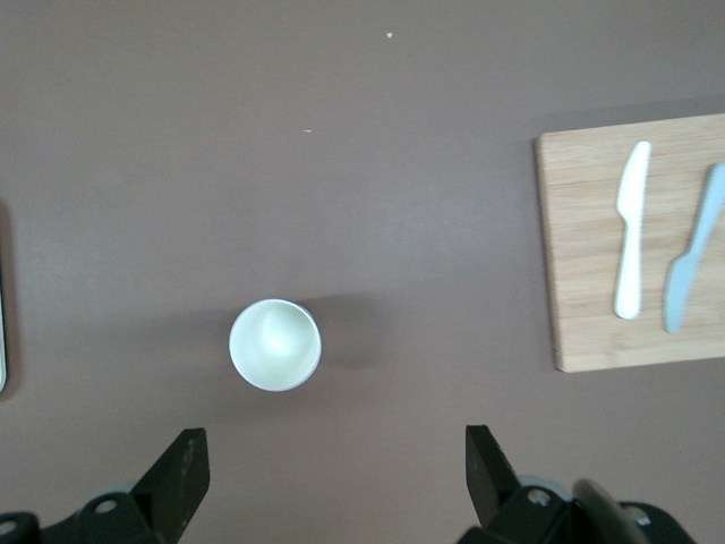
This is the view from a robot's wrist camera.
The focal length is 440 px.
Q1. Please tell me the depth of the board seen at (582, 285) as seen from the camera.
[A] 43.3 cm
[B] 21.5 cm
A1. A

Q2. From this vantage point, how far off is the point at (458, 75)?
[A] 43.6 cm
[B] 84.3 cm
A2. A

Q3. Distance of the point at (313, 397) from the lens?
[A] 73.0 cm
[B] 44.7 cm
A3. B

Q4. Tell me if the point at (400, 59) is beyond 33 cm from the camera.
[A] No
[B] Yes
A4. B

